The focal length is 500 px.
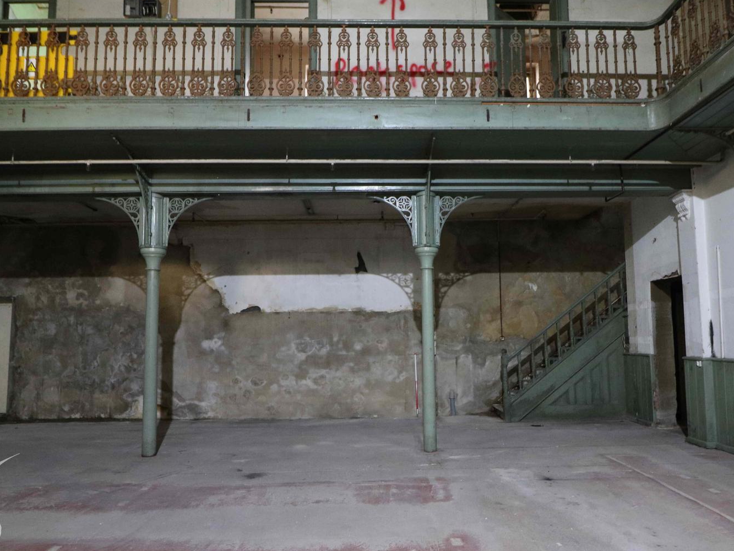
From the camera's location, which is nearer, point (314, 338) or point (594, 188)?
point (594, 188)

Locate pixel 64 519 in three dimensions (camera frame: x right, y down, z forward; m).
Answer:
(-2.56, 2.08, 4.31)

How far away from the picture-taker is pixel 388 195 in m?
6.64

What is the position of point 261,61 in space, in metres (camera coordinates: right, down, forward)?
(-1.77, -3.62, 8.81)

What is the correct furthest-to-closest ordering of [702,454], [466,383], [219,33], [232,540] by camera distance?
[466,383]
[219,33]
[702,454]
[232,540]

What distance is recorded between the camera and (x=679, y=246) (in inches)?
267

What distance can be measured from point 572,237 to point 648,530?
6.89 metres

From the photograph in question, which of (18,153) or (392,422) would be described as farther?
(392,422)

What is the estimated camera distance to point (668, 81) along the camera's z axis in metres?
5.83

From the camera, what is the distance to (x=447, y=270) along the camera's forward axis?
9.74 metres

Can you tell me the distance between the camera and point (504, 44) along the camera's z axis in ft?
26.3

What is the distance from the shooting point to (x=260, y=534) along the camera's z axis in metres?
3.87

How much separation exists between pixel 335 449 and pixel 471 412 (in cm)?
361

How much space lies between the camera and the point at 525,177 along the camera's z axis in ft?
21.7

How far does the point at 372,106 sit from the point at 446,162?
41.5 inches

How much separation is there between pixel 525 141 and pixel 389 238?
4.23 meters

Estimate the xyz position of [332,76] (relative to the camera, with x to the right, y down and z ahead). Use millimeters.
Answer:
(-493, -2899, 7510)

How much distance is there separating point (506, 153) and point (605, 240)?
14.9ft

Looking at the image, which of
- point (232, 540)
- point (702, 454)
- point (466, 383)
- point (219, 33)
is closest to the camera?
point (232, 540)

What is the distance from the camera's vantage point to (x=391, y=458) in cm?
609

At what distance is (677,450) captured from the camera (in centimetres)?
601

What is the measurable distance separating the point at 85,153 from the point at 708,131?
729cm

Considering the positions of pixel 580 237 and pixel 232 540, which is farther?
pixel 580 237
